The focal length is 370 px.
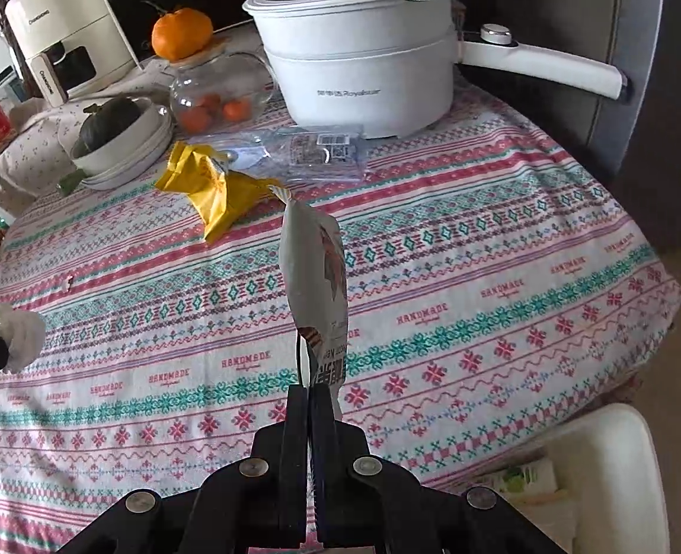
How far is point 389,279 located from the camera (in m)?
0.297

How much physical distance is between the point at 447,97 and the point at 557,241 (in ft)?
0.701

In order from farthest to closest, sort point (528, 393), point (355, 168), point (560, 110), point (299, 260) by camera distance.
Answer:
point (560, 110), point (355, 168), point (528, 393), point (299, 260)

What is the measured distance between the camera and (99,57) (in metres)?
0.469

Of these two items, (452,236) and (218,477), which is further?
(452,236)

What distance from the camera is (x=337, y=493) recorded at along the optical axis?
0.070 m

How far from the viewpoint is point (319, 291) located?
0.367 ft

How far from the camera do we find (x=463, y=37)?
331mm

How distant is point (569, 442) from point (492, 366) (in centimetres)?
23.7

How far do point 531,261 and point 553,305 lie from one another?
0.044 m

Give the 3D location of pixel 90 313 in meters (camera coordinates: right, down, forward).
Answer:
(-0.269, 0.036, 0.326)

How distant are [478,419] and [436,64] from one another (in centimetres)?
33.4

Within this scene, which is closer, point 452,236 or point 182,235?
point 452,236

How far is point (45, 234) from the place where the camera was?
43.0 centimetres

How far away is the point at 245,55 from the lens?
40.4 centimetres

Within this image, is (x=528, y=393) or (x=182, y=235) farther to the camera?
(x=182, y=235)

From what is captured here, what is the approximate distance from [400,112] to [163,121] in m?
0.334

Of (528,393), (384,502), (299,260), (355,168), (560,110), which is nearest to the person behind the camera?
(384,502)

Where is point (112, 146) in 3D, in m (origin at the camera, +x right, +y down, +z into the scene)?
(-0.295, -0.179, 0.391)

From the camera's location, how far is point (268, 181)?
35.7cm

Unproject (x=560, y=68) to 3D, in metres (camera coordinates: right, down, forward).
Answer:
(0.247, -0.233, 0.301)

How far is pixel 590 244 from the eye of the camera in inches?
11.02

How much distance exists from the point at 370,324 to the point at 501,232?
146 millimetres
